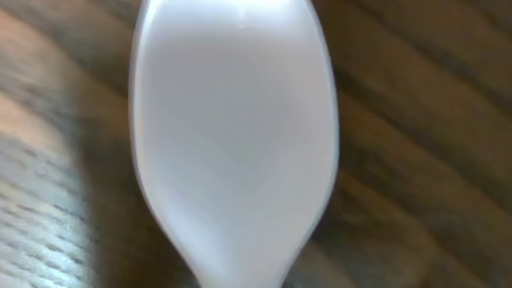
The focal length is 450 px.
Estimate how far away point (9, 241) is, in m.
0.09
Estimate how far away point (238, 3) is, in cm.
6.4
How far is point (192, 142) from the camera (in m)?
0.07
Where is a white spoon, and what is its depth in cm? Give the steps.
Position in the image: (235, 130)
Edges: (142, 188), (331, 182)
Span in the image = √((331 − 142)² + (188 − 182)²) = 189 px
True span ≈ 3.1 cm
Distance = focal length × true span / span in the image = 450 × 3.1 / 189 = 7.4 cm
